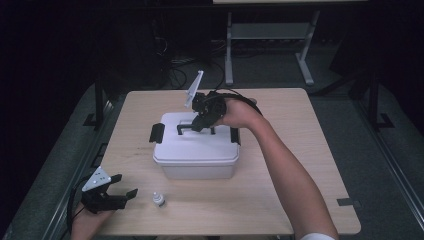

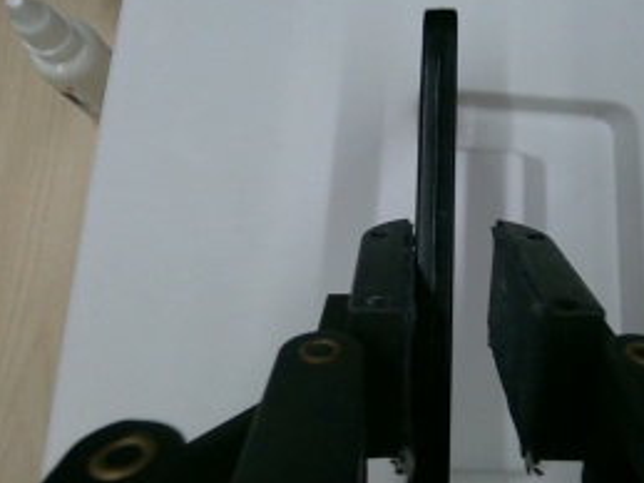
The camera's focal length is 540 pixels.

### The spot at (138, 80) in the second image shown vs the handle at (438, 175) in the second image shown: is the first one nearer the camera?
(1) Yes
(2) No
2

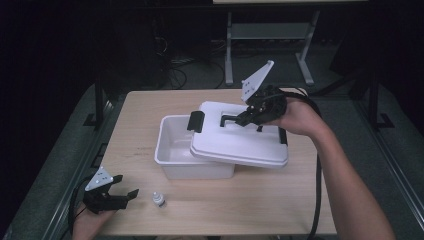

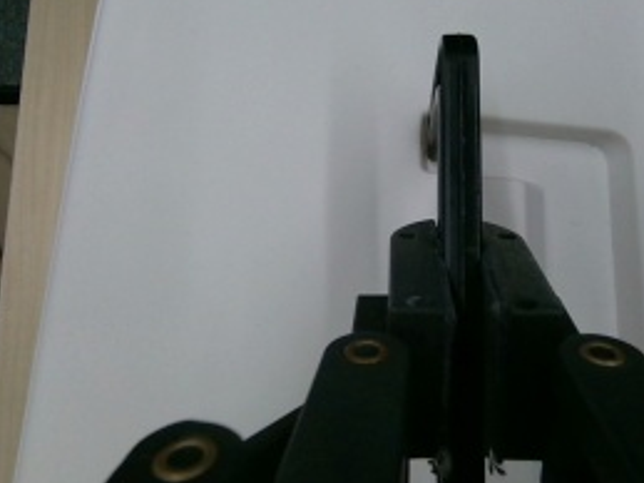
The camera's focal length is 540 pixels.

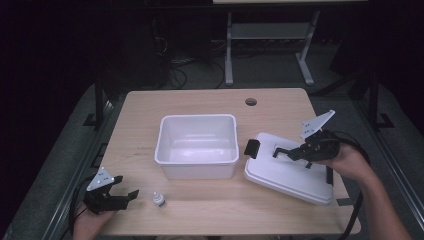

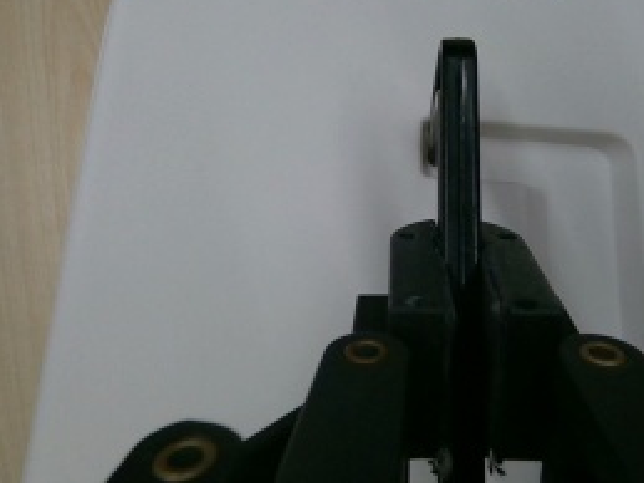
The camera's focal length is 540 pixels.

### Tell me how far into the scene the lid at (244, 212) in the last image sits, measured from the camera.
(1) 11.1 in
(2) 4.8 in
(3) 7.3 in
2

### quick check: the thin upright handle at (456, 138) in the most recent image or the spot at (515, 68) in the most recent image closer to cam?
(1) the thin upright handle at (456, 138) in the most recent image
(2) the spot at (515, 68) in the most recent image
1

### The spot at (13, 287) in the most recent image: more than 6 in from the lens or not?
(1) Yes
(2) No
1

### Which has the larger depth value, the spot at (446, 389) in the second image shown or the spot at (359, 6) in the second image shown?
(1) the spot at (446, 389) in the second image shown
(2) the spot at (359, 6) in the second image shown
2

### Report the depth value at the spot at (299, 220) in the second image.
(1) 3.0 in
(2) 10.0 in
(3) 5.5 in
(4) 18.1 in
3

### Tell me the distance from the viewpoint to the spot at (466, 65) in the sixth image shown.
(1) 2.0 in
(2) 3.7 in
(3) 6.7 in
2

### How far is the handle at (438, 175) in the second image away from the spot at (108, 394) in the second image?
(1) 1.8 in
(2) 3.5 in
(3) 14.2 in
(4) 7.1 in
2

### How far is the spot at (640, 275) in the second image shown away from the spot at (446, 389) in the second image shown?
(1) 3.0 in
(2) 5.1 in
1

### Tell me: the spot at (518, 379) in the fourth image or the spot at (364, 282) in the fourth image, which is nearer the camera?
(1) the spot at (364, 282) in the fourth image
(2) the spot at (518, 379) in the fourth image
2

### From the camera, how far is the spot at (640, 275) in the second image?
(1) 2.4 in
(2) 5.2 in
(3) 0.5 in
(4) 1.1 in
2

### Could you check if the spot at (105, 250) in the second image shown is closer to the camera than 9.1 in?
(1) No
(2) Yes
2

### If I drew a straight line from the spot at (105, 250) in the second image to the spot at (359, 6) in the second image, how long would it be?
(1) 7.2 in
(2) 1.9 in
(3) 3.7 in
3

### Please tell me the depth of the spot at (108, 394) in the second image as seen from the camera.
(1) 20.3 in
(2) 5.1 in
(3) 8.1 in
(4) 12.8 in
2

